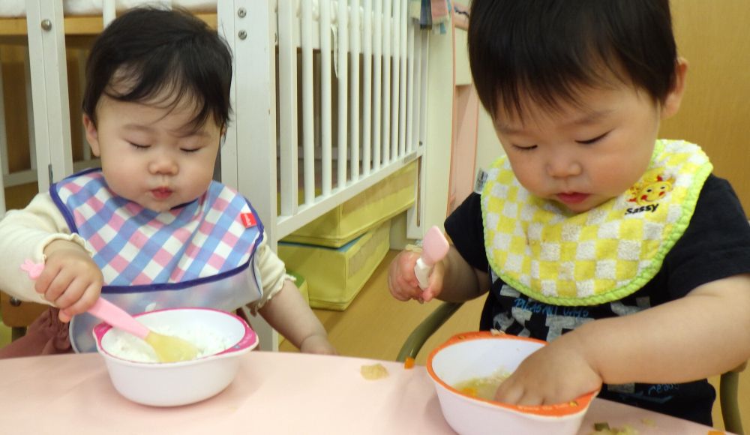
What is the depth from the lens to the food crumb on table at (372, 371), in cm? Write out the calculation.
Edges: (360, 374), (387, 370)
Actual size parallel to the image plane ≈ 2.4 cm
Size in the image = √((387 − 360)² + (374 − 370)²) = 27 px
Focal length ≈ 610 px
Depth = focal length × actual size ÷ size in the image = 610 × 2.4 ÷ 27 = 54.2 cm
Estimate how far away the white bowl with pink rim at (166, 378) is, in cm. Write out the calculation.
Edges: (106, 367), (258, 341)
Actual size parallel to the image plane ≈ 12.4 cm
Size in the image = √((258 − 106)² + (367 − 341)²) = 154 px
Depth = focal length × actual size ÷ size in the image = 610 × 12.4 ÷ 154 = 49.1 cm
